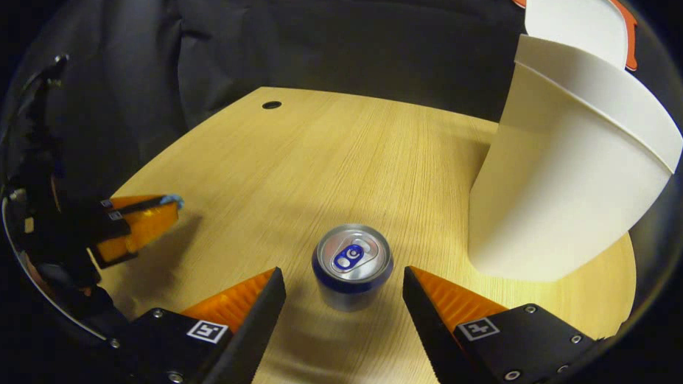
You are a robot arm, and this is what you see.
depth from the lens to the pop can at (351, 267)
15.6 cm or so.
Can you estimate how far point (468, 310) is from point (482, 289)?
The distance is about 19.6 cm.
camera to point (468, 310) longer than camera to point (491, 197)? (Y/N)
N
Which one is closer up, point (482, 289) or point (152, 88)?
Point (482, 289) is the nearer one.
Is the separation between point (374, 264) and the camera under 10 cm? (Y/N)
N
